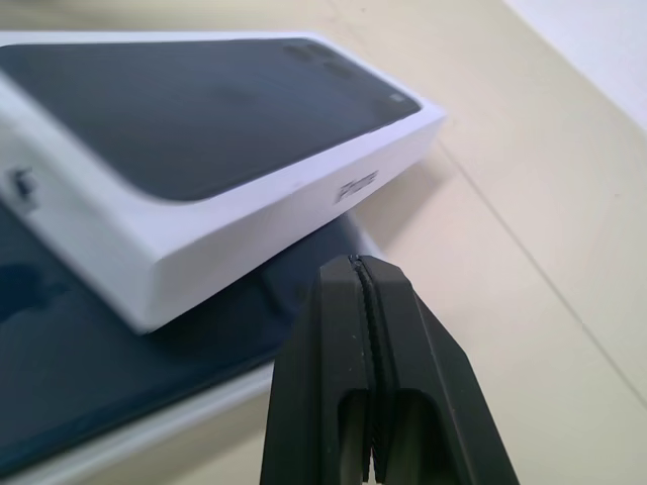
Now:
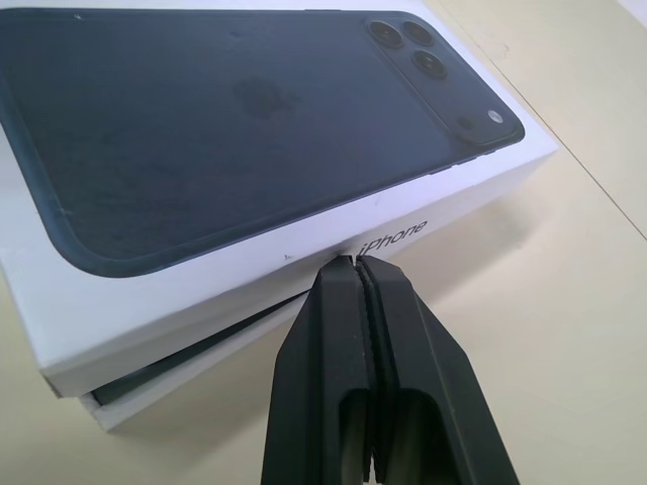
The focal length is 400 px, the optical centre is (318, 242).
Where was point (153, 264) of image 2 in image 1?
moved
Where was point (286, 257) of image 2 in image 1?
moved
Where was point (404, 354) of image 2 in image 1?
on the gripper
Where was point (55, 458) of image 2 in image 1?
out of view
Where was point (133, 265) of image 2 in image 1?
moved
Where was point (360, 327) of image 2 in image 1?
on the gripper
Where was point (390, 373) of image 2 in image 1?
on the gripper
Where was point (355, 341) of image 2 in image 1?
on the gripper
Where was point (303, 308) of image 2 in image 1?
on the gripper
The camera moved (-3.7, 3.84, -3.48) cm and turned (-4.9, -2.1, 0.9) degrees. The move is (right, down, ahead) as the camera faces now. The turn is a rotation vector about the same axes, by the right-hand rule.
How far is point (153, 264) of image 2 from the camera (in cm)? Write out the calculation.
Match in image 1: it moved, so can't triangulate
Depth by eye ≈ 7.7 cm
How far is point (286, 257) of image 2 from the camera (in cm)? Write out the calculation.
Match in image 1: it moved, so can't triangulate
Depth by eye ≈ 8.7 cm
